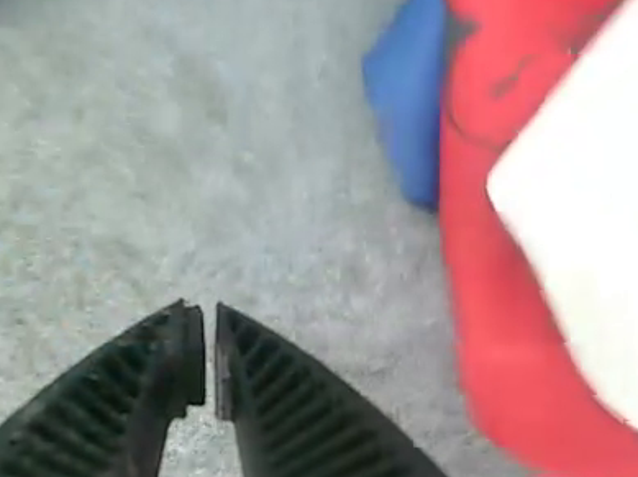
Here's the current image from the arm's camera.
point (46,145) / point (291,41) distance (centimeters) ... 6
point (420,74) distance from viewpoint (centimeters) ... 15
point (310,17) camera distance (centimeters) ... 17
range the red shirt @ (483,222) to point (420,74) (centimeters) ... 3
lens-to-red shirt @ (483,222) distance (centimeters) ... 15
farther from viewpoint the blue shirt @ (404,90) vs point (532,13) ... blue shirt @ (404,90)
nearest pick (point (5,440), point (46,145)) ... point (5,440)
